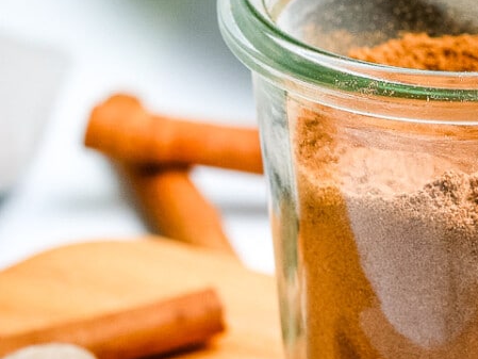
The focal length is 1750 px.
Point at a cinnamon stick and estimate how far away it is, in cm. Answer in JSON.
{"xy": [169, 139], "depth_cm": 34.8}
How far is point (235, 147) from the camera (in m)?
0.344
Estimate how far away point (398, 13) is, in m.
0.243
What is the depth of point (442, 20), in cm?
24.3
